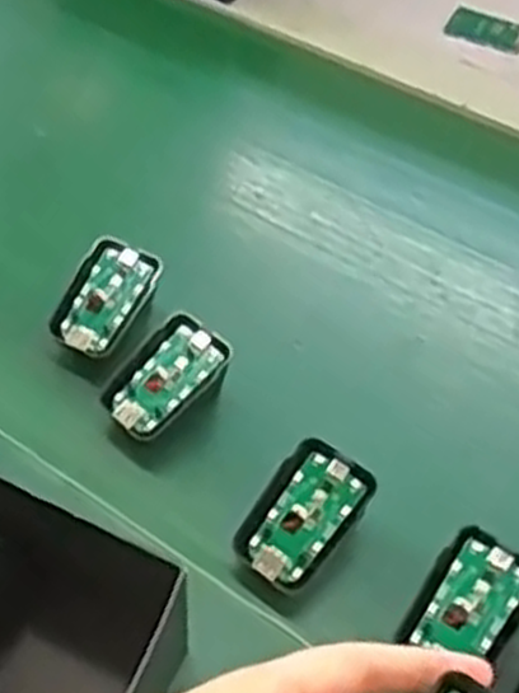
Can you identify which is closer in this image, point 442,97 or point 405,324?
point 405,324

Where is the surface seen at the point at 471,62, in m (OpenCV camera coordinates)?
(0.159, -0.214, 0.776)

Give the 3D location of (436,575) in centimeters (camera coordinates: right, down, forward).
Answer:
(8.0, 10.4, 47.3)

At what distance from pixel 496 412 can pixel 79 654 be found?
0.851 ft

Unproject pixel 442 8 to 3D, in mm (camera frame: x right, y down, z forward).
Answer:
(146, -272, 824)

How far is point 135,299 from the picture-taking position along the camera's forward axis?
57.0 cm

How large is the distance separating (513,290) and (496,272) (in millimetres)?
16

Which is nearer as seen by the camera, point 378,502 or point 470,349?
point 378,502

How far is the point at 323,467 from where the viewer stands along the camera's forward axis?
498mm

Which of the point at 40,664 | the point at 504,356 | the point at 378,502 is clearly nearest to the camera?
the point at 40,664

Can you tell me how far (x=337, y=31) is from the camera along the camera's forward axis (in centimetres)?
79.6

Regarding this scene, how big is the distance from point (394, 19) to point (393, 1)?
0.086ft

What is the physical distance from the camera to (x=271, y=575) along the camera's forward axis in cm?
48.5

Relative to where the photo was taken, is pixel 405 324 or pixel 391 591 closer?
pixel 391 591

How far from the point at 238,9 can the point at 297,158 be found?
155mm

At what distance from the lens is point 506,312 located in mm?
620

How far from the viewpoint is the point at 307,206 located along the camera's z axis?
67.1cm

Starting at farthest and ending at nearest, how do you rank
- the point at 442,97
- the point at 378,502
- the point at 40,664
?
the point at 442,97, the point at 378,502, the point at 40,664

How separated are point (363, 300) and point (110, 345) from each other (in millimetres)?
160

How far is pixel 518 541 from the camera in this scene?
519mm

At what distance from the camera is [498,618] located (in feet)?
1.529

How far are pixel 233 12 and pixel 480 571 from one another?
1.686 feet

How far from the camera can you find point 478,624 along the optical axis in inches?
18.34
